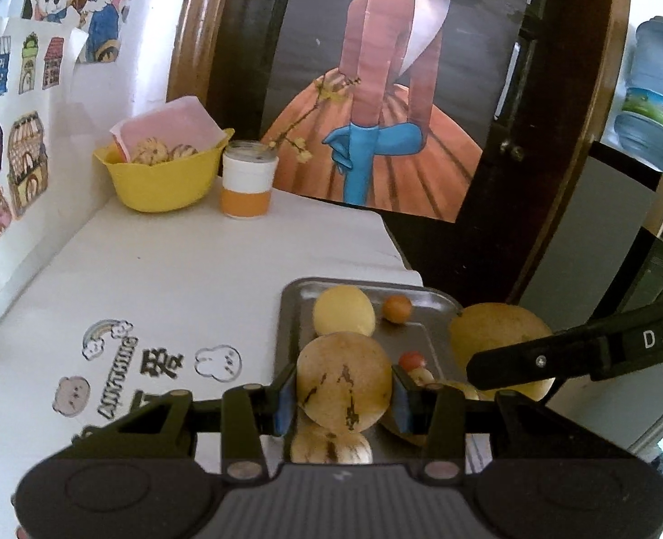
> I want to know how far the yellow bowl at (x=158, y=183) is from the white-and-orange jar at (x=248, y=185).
5 in
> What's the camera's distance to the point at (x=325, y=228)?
21 in
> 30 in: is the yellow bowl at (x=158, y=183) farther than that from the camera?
no
